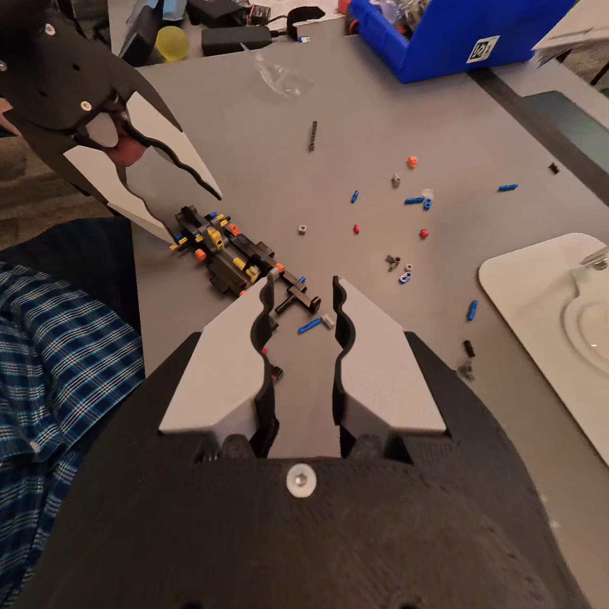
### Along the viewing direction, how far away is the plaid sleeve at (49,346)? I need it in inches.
9.0 inches.

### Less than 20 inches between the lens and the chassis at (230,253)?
yes

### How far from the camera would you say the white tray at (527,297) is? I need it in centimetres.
Maybe 27.0 centimetres.

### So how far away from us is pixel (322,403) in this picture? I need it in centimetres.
Estimated at 22.8 centimetres.

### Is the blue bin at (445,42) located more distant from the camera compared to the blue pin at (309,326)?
yes

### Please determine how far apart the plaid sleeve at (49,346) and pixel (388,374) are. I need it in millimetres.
It comes to 294 millimetres.

